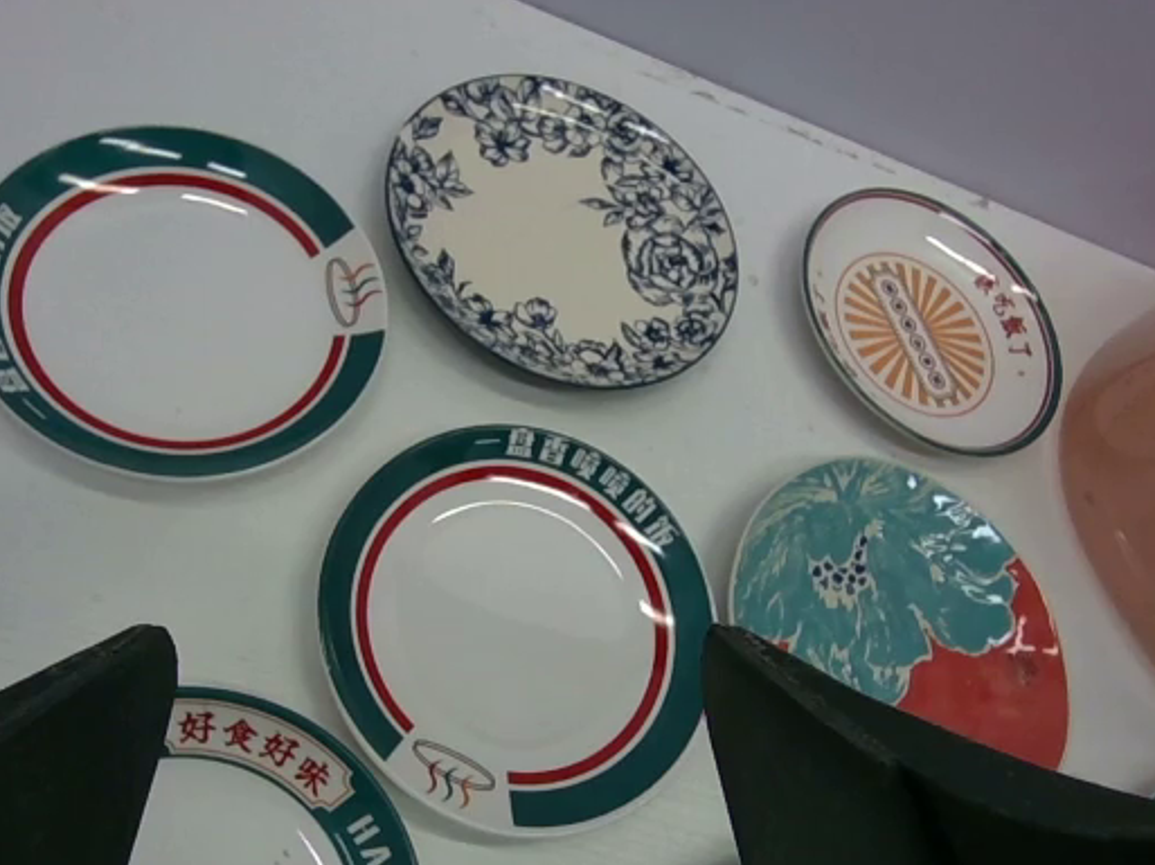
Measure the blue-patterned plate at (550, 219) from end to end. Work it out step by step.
Real size ≈ 21.7 cm
Opposite edges: (406, 127), (719, 335)
Size in the image = √((719 − 406)² + (335 − 127)²) = 376 px
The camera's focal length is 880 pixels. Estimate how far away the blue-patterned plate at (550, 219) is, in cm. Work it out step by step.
Distance = focal length × real size / size in the image = 880 × 21.7 / 376 = 50.8 cm
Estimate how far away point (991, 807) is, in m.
0.071
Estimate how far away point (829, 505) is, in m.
0.493
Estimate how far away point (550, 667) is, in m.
0.424
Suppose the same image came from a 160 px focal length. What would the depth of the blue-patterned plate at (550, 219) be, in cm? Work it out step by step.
Distance = focal length × real size / size in the image = 160 × 21.7 / 376 = 9.2 cm
